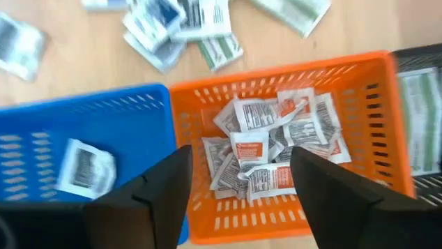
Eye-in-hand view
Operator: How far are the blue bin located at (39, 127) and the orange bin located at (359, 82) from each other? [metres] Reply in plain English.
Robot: Straight-line distance, the blue bin located at (39, 127) to the orange bin located at (359, 82): 0.275 m.
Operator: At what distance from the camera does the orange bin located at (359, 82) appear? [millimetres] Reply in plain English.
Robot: The orange bin located at (359, 82) sits 171 mm from the camera.
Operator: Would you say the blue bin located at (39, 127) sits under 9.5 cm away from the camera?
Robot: No
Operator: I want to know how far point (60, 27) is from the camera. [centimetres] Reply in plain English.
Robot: The camera is separated from point (60, 27) by 21.9 cm.
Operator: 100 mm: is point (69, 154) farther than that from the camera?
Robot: Yes
